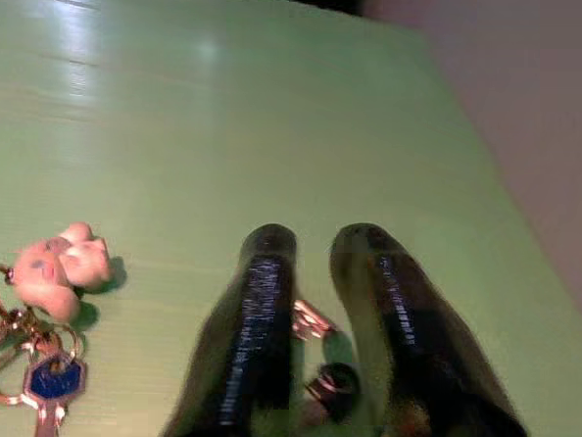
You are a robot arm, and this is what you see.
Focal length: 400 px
lens-to-surface at <115, 152> distance: 224 mm
the surface at <118, 366> range from camera: 143 mm
depth separation the surface at <162, 202> to the surface at <110, 123>: 38 mm
lens-to-surface at <57, 119> distance: 236 mm
camera depth of the surface at <5, 386>: 133 mm
the surface at <44, 399> depth from viewpoint: 132 mm
the surface at <5, 386> distance from the surface at <44, 399>: 14 mm
